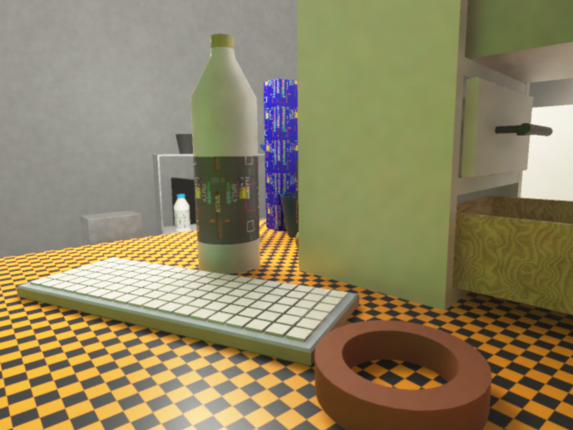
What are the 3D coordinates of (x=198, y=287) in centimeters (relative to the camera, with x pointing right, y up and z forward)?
(-9.5, -7.8, 42.5)

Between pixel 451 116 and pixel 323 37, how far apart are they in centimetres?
18.7

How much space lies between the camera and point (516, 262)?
0.36 metres

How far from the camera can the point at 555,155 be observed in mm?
890

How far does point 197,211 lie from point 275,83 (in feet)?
1.13

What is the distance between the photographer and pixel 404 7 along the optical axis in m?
0.39

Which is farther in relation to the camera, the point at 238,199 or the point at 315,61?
the point at 238,199

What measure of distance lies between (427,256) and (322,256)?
0.14 meters

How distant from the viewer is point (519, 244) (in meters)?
0.36

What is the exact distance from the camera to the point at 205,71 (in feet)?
1.67

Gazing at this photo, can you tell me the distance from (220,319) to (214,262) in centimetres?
18.9

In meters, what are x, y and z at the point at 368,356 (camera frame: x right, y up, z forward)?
(0.063, -0.109, 0.301)

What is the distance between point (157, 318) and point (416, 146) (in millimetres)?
299

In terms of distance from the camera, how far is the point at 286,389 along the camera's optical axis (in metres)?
0.27

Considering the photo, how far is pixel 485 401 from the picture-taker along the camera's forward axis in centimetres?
22.3

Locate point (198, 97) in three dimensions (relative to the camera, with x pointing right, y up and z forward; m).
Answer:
(-0.112, 0.149, 0.498)

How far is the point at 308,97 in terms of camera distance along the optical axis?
1.600ft

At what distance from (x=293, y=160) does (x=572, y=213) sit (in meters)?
0.48

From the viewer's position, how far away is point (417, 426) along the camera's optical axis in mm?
208
